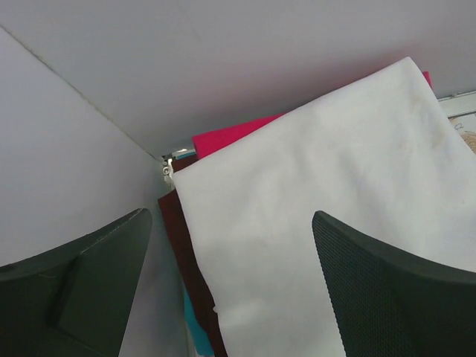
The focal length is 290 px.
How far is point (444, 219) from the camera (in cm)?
20.1
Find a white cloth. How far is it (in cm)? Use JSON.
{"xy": [372, 155], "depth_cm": 22.2}
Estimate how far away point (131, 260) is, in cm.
12.4
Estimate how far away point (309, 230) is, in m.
0.21
